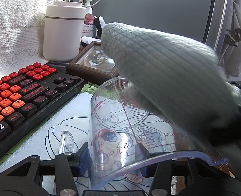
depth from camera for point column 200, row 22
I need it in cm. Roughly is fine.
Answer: 39 cm
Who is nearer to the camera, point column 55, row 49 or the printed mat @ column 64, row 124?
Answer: The printed mat @ column 64, row 124
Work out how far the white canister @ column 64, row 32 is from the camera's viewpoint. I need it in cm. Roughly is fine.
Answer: 30 cm
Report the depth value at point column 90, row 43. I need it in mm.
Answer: 372 mm
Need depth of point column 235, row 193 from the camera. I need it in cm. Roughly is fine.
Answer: 5 cm
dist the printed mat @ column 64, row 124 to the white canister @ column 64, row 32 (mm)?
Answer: 210 mm
